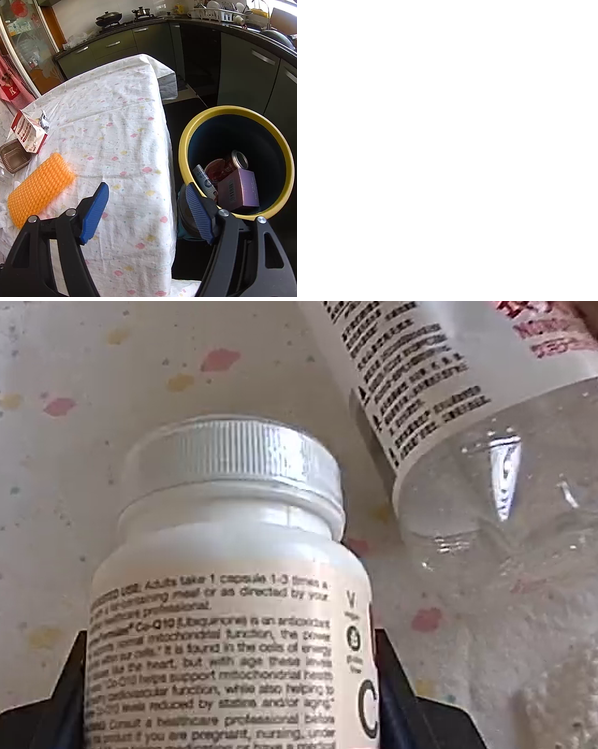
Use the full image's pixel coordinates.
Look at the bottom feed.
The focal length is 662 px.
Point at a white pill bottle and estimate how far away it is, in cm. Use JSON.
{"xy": [230, 710], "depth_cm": 8.2}
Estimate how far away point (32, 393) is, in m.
0.194
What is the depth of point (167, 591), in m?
0.091
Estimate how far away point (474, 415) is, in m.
0.117
